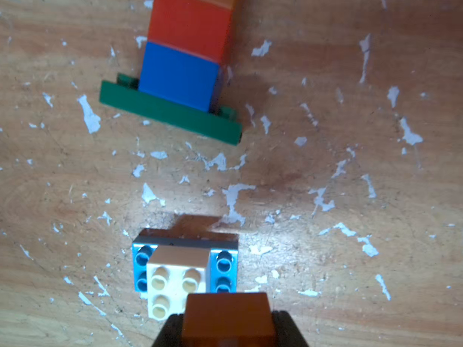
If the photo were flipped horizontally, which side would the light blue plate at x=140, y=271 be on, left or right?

Right.

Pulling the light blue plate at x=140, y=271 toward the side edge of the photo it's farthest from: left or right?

Right.

